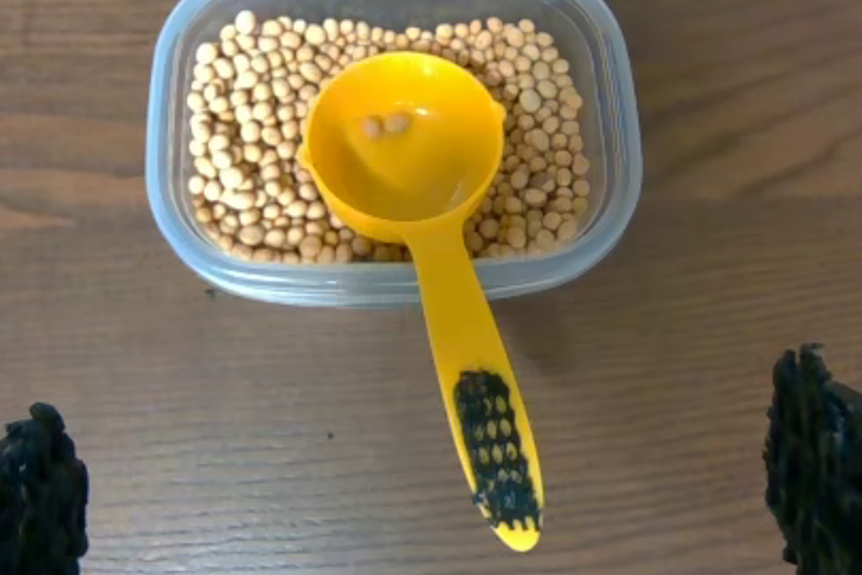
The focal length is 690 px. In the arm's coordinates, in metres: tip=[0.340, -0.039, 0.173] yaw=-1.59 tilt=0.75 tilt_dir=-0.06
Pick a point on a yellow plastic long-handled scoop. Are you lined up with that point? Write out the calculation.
Yellow plastic long-handled scoop: at (401, 179)
Spot straight below the gripper: (379, 440)
Gap right in the picture ≈ 0.005 m
Gap up in the picture ≈ 0.089 m
Picture right, in the arm's axes = (cos(yaw), sin(yaw)) = (cos(-1.59), sin(-1.59)) = (-0.019, -1.000)
Picture up, in the arm's axes = (-sin(yaw), cos(yaw)) = (1.000, -0.019)
Move = gap right * picture right + gap up * picture up = 0.005 * (-0.019, -1.000) + 0.089 * (1.000, -0.019) = (0.089, -0.007) m
New position = tip + move = (0.340, -0.039) + (0.089, -0.007) = (0.429, -0.046) m
Distance to move = sqrt(0.089^2 + (-0.007)^2) = 0.089 m
Lined up (within 0.02 m)? 0.089 >= 0.02, so no
